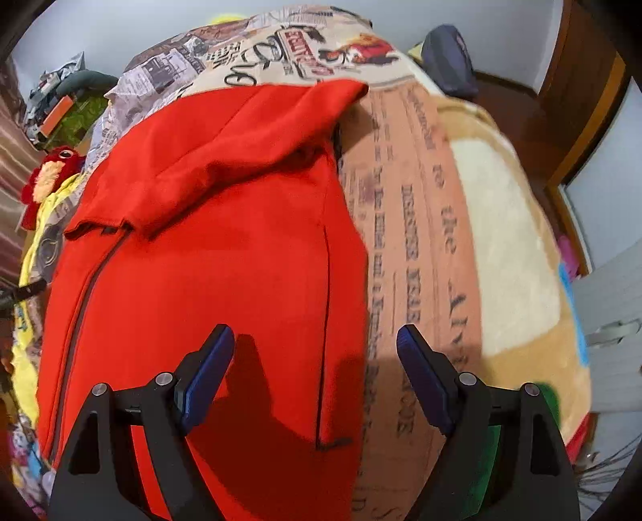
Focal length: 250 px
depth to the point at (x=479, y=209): 145 mm
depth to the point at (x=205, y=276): 138 mm
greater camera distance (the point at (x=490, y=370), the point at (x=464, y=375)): the point at (x=490, y=370)
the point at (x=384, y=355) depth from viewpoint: 124 mm
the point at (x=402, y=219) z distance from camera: 160 mm
